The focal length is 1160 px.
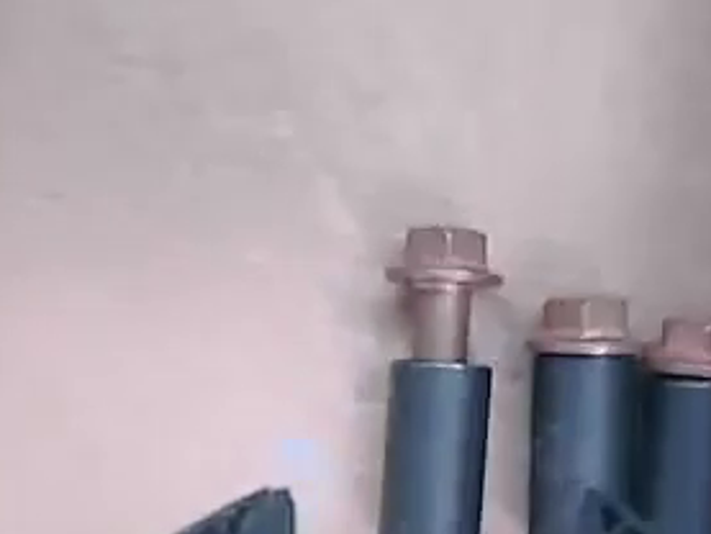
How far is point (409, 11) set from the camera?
0.21m

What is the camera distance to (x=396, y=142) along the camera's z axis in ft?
0.69

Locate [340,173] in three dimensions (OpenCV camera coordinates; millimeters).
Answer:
(-3, -17, 212)

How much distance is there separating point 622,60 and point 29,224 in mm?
111

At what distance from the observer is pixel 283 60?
21.5 centimetres

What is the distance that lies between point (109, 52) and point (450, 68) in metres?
0.06

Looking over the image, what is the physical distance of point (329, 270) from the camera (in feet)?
0.69

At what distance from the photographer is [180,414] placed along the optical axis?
213mm

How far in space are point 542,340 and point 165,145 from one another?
78 mm

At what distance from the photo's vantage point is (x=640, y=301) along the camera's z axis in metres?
0.20

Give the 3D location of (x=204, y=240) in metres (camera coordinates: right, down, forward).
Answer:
(-0.027, -0.005, 0.215)

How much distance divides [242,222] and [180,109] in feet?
0.08

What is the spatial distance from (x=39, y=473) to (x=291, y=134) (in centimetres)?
7.7

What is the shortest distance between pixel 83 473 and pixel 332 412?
0.05 metres

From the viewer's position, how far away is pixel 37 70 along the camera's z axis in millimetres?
221

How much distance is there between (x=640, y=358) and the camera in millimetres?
192

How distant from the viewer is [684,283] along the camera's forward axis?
203 millimetres

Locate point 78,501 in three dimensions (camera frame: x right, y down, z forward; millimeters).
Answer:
(-50, 43, 214)
